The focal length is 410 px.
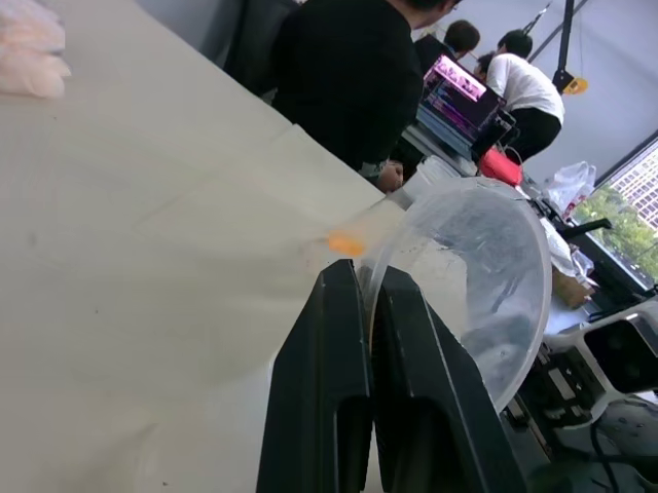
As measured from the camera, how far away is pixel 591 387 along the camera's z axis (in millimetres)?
245

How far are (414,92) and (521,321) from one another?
83.5 centimetres

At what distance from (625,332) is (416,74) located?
30.21 inches

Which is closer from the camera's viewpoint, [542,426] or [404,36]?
[542,426]

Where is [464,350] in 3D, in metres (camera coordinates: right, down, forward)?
(0.023, 0.017, 0.068)

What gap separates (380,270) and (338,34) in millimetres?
903

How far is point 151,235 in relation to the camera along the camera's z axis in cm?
34.1

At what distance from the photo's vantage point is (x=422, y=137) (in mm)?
1130

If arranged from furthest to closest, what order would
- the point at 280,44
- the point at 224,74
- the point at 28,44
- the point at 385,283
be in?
the point at 280,44, the point at 224,74, the point at 28,44, the point at 385,283

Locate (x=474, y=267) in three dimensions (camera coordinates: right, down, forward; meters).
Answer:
(0.050, 0.007, 0.136)

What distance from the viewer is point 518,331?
13.0 cm

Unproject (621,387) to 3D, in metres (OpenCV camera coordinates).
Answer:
(0.173, 0.082, 0.234)

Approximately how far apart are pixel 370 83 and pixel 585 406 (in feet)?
2.484

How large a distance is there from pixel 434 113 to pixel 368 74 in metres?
0.352

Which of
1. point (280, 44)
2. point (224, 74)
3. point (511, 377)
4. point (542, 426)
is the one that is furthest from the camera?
point (280, 44)

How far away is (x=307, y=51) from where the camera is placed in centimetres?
87.6

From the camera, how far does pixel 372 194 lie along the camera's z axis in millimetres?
660

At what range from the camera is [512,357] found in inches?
5.03

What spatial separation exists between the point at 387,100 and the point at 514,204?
0.805m

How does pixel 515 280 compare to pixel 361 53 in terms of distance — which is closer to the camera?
pixel 515 280

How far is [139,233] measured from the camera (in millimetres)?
334

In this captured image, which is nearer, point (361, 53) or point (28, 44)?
point (28, 44)

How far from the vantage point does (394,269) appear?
8.5 centimetres
